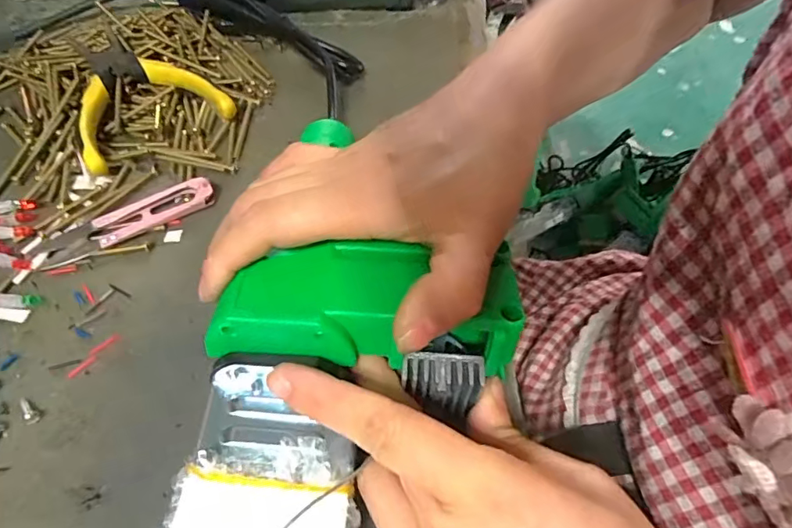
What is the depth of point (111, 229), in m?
0.278
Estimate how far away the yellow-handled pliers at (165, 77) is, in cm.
33.9
